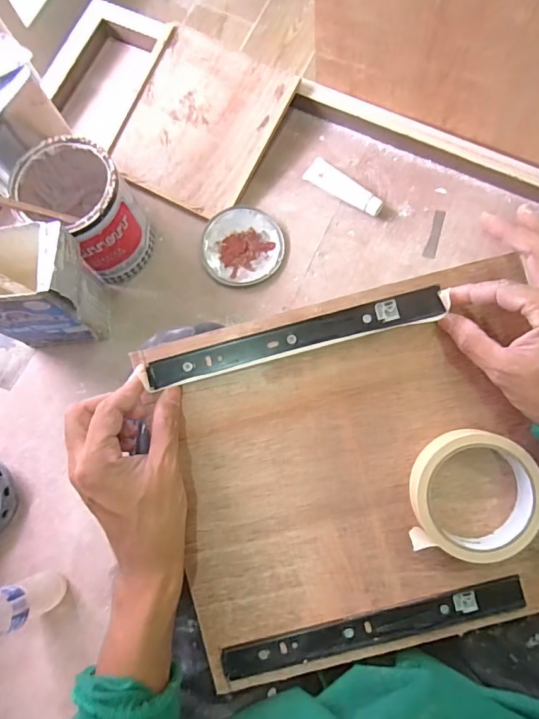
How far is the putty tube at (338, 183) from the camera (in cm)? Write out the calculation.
Edge pixels: (308, 167), (381, 209)
True size: about 15.8 cm
Apparent size = sqrt((381 - 308)^2 + (209 - 167)^2) = 84 px
Focal length: about 470 px
Depth = focal length * true size / apparent size = 470 * 15.8 / 84 = 88.4 cm
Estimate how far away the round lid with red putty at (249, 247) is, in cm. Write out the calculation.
Edge pixels: (201, 247), (286, 247)
True size: about 15.7 cm
Apparent size = 286 - 201 = 85 px
Depth = focal length * true size / apparent size = 470 * 15.7 / 85 = 86.8 cm
